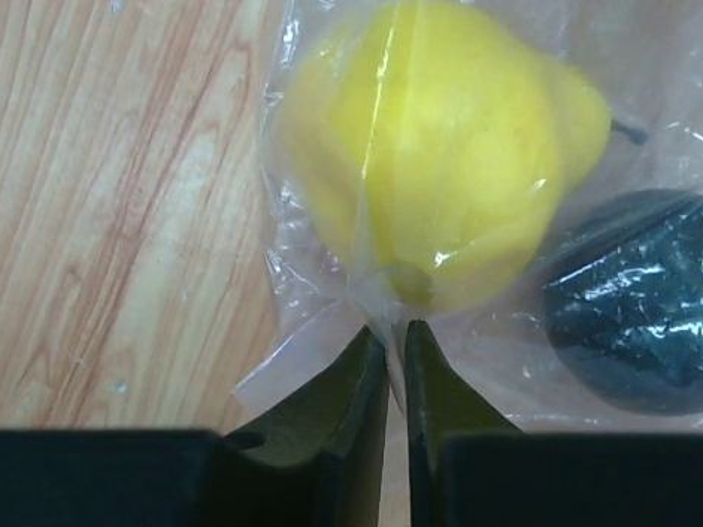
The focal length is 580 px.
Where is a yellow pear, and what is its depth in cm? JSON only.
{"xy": [438, 139], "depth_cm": 13.7}
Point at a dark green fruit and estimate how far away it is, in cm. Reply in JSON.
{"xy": [670, 296], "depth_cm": 18.6}
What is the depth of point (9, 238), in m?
0.17
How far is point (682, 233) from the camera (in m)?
0.19
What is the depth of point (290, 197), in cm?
17.8
